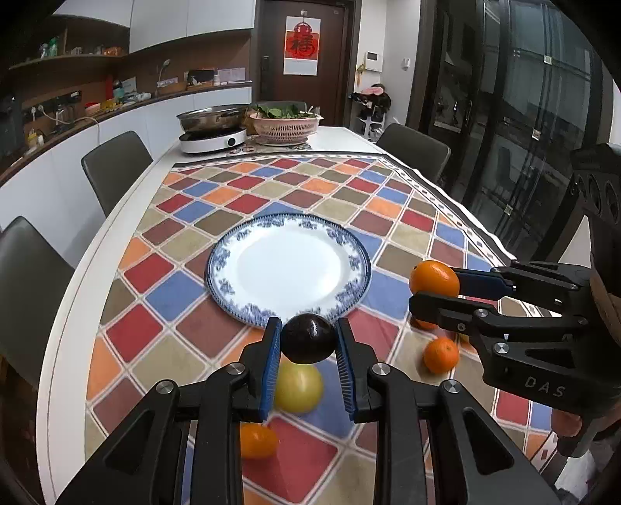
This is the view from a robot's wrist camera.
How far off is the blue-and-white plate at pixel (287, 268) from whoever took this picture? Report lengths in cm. 32.0 cm
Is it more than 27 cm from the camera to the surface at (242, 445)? no
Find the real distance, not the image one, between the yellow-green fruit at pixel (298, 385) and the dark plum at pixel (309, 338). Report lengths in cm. 9.3 cm
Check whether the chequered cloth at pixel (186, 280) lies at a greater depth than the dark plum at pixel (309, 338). yes
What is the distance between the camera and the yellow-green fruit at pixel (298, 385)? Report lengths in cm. 17.3 cm
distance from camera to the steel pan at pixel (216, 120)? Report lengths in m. 0.620 m
